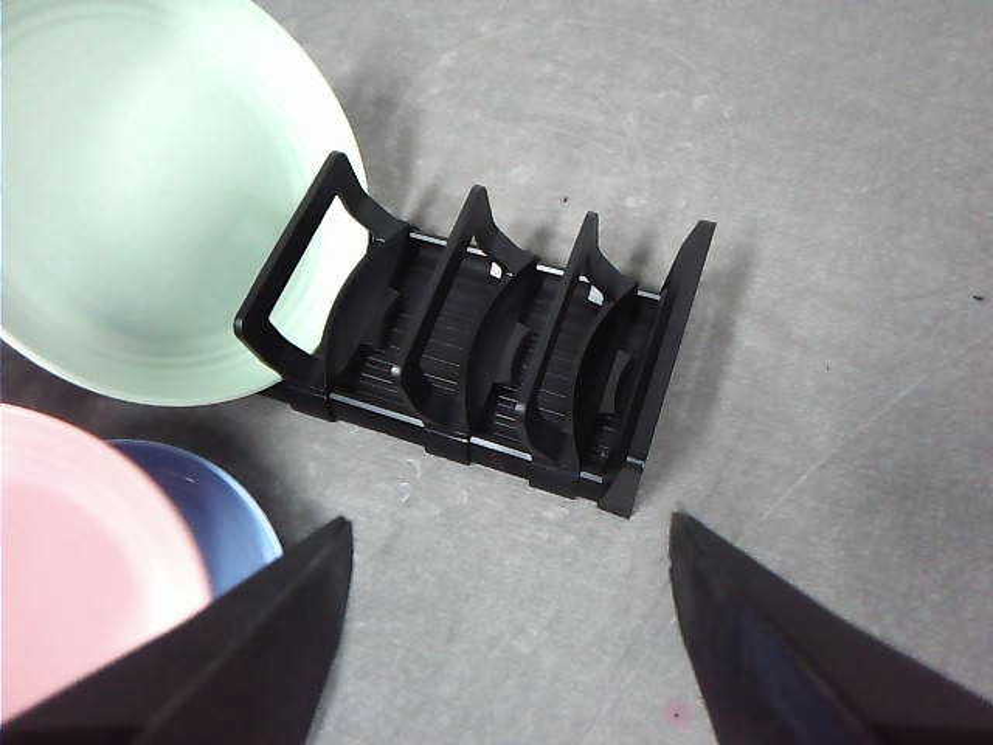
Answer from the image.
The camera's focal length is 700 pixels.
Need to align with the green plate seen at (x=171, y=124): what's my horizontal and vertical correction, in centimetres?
left 16.2, then up 6.0
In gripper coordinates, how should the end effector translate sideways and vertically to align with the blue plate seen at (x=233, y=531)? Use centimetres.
left 13.0, then down 11.7
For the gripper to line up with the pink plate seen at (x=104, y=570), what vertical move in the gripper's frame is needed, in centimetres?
down 12.1
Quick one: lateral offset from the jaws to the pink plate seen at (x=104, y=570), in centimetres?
left 17.7
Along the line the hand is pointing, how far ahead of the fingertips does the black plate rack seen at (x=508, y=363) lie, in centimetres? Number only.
22.5
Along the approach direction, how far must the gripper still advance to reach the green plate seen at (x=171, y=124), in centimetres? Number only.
25.2
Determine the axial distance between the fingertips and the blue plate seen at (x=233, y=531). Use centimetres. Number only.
17.5
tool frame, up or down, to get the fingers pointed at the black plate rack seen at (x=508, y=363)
down
